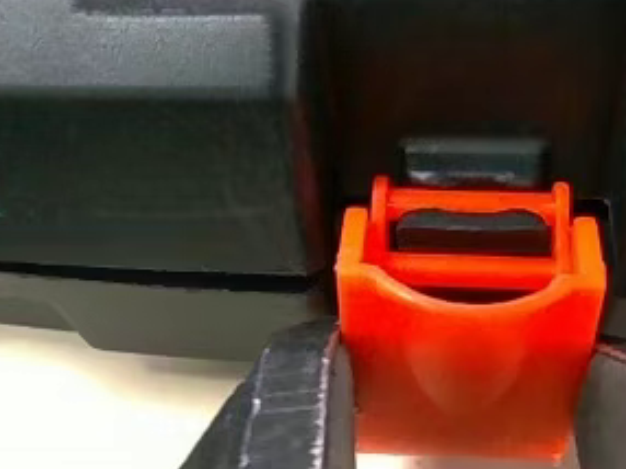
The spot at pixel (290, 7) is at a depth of 3.4 in.
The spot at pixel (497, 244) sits 3.6 in from the camera.
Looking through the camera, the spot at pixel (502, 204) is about 3.7 in away.
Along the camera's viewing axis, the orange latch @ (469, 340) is 3.4 in out.
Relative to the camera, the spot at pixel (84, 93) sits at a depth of 3.4 in.
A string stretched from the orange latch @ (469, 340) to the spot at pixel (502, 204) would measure 0.6 in.
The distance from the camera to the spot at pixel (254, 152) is 3.5 in.
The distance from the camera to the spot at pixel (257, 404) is 3.0 in.
